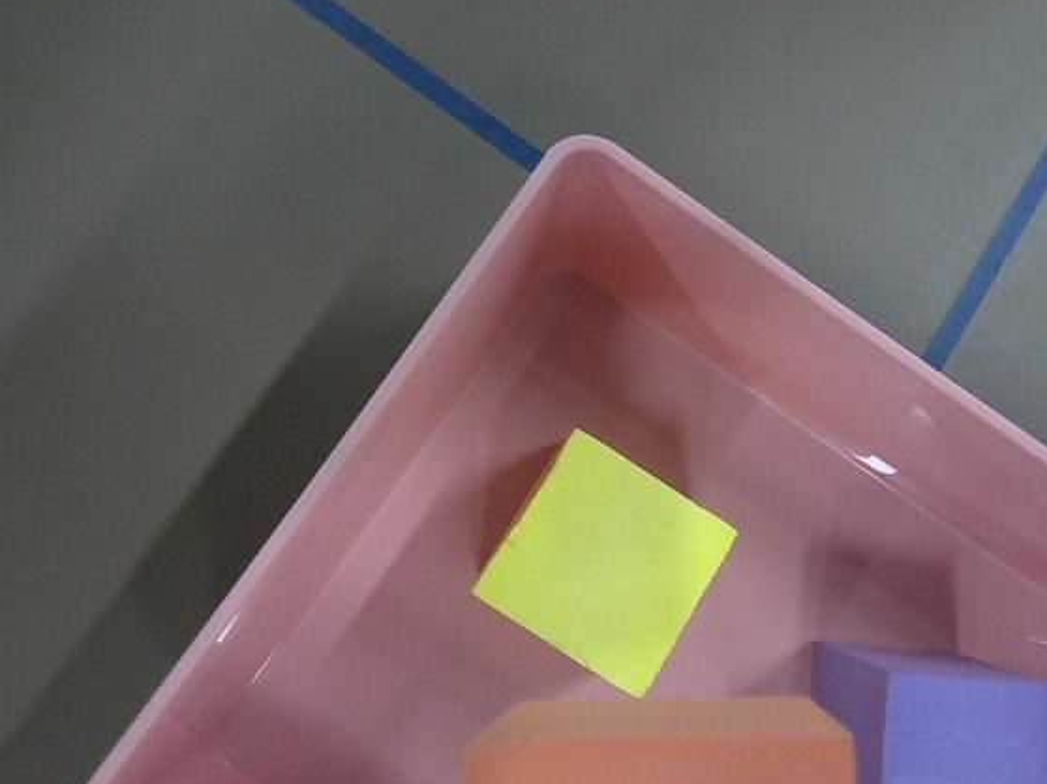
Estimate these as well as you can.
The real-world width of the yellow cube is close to 2.5 inches.
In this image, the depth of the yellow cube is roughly 10.7 inches.
